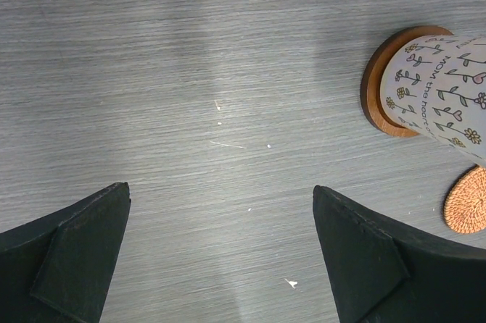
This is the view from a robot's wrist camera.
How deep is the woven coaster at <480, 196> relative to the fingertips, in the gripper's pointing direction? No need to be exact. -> Along the tool axis, the woven coaster at <480, 196> sits beyond the tool tip by 121 mm.
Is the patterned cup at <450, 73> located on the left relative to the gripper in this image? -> no
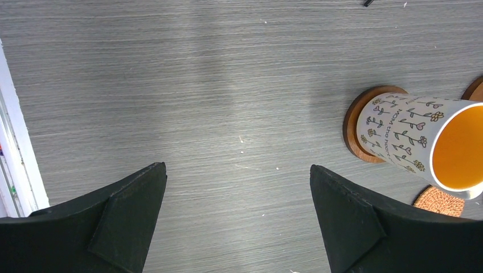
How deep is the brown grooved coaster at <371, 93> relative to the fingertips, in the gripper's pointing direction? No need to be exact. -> Along the tool axis, the brown grooved coaster at <371, 93> sits beyond the tool tip by 171 mm.
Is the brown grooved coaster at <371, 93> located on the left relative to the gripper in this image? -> no
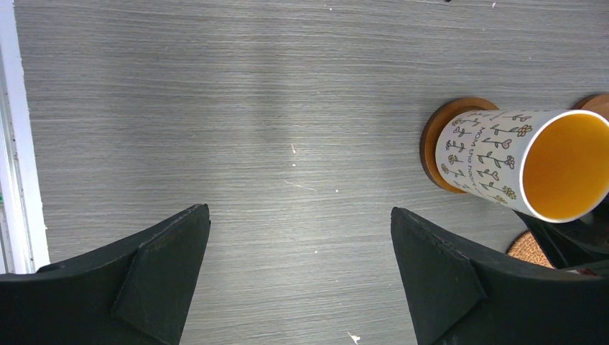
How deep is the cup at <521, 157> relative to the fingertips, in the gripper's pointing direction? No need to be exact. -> Along the tool axis, the cup at <521, 157> sits beyond the tool tip by 72 mm.
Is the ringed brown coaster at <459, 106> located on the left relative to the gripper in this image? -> no
